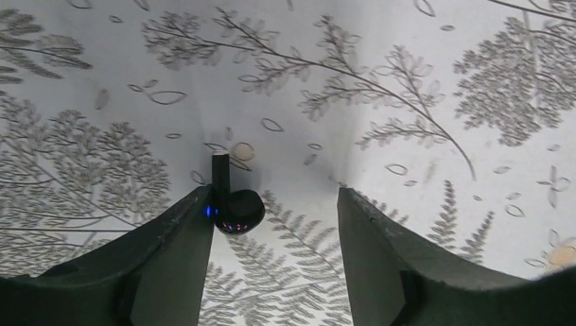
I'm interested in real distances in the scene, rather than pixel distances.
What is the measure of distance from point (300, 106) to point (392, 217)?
2.46 inches

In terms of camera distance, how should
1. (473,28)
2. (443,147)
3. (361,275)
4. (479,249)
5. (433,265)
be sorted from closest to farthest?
(433,265)
(361,275)
(473,28)
(443,147)
(479,249)

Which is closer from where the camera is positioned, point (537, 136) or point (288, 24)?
point (288, 24)

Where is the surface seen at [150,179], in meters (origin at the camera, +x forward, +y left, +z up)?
(0.145, 0.049, -0.006)

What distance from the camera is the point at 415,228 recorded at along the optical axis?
0.171m

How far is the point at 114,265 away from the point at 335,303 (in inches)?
5.13

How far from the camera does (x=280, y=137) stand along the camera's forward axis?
0.470ft

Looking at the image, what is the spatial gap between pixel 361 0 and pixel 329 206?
77 millimetres

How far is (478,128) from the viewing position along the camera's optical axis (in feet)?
0.495

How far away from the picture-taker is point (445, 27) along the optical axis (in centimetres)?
13.1

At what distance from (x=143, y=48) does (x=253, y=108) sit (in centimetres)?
4.0

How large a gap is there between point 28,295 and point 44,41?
10.1 centimetres

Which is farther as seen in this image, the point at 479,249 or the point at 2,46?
the point at 479,249

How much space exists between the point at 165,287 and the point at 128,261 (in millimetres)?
11

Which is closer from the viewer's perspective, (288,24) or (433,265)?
(433,265)

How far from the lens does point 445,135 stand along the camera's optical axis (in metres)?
0.151

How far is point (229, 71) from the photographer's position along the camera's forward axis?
13.0cm

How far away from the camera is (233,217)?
150 millimetres

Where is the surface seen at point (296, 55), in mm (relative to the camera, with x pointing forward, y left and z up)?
(130, -3, 35)

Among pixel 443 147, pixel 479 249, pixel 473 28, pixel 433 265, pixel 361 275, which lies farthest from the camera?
pixel 479 249

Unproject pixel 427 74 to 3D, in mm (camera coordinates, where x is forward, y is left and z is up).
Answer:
(138, -47, 30)

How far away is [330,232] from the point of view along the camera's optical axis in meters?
0.167

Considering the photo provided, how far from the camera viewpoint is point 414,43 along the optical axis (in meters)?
0.132
